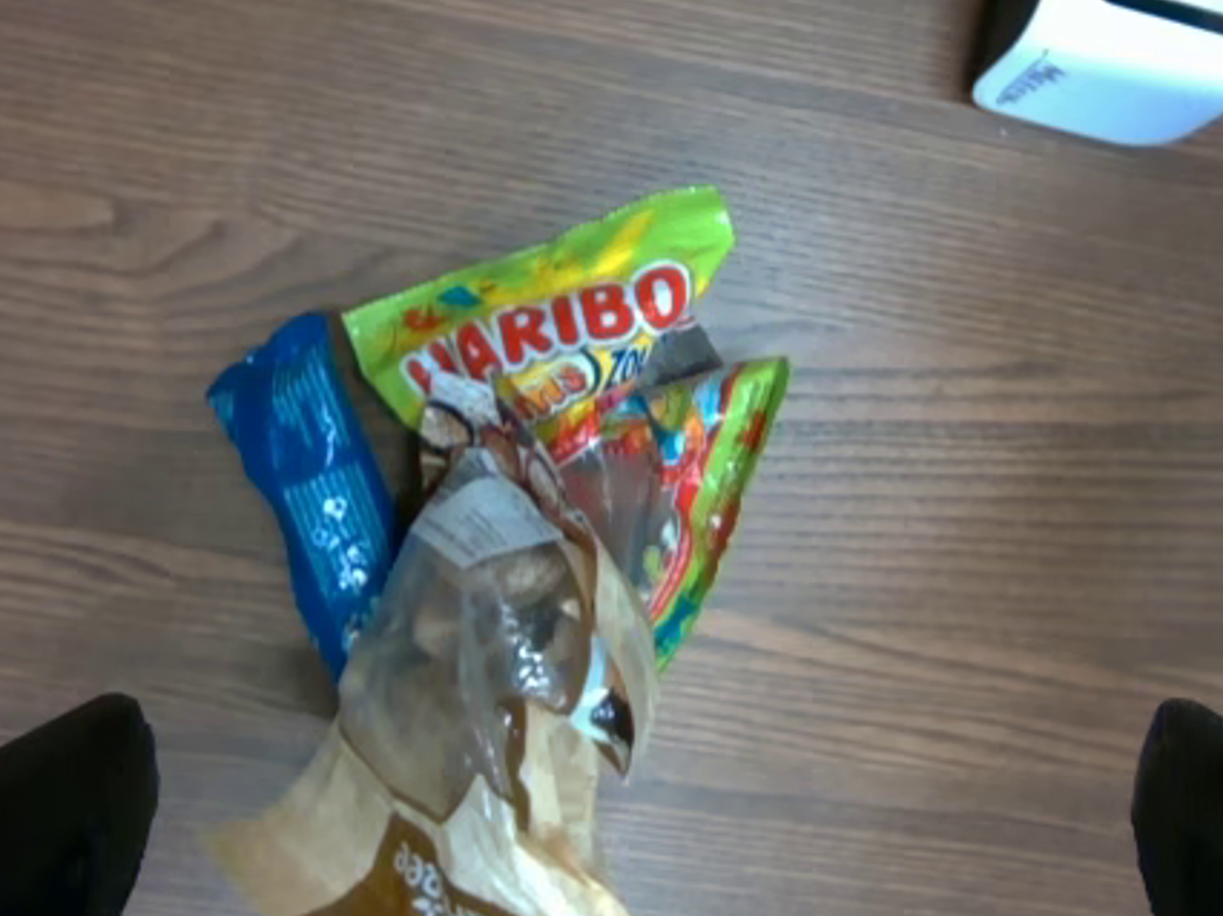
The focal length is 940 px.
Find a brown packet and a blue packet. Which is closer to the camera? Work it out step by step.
Brown packet: at (429, 837), depth: about 27.1 cm
Blue packet: at (274, 394), depth: about 30.2 cm
Comparison: 27.1 < 30.2
Answer: brown packet
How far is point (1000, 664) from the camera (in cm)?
38.9
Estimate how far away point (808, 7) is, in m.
0.366
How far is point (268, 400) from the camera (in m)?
0.303
